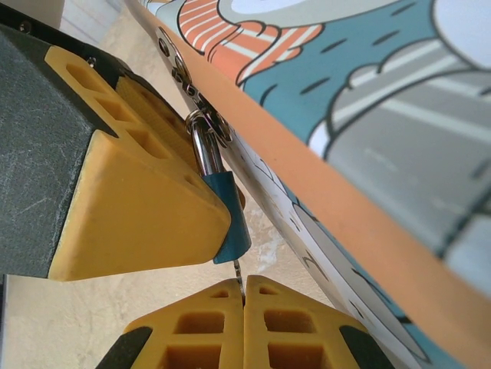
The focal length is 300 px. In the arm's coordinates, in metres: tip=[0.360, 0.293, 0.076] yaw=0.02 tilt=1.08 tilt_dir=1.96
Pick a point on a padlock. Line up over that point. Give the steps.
Padlock: at (237, 223)
Spot straight below the gripper: (321, 310)
Gap right in the picture ≈ 0.006 m (measured parallel to the ground, though from here the point appears left of the landing spot)
Gap up in the picture ≈ 0.017 m
Picture right, in the arm's axes = (cos(yaw), sin(yaw)) = (cos(0.02), sin(0.02)) = (1.000, 0.020)
Picture up, in the arm's axes = (-sin(yaw), cos(yaw)) = (-0.020, 1.000)
Move = gap right × picture right + gap up × picture up = 0.006 × (1.000, 0.020) + 0.017 × (-0.020, 1.000) = (0.006, 0.017) m
New position = tip + move = (0.360, 0.293) + (0.006, 0.017) = (0.366, 0.310) m
Distance to move = √(0.006² + 0.017²) = 0.018 m
Lined up before moving (within 0.02 m)? 0.018 < 0.02, so yes
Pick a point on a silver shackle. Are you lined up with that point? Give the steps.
Silver shackle: at (202, 147)
Spot straight below the gripper: (321, 310)
Gap right in the picture ≈ 0.000 m
Gap up in the picture ≈ 0.040 m
Picture right, in the arm's axes = (cos(yaw), sin(yaw)) = (cos(0.02), sin(0.02)) = (1.000, 0.020)
Picture up, in the arm's axes = (-sin(yaw), cos(yaw)) = (-0.020, 1.000)
Move = gap right × picture right + gap up × picture up = 0.000 × (1.000, 0.020) + 0.040 × (-0.020, 1.000) = (-0.001, 0.040) m
New position = tip + move = (0.360, 0.293) + (-0.001, 0.040) = (0.359, 0.333) m
Distance to move = √((-0.001)² + 0.040²) = 0.040 m
Lined up (within 0.02 m)? 0.040 ≥ 0.02, so no
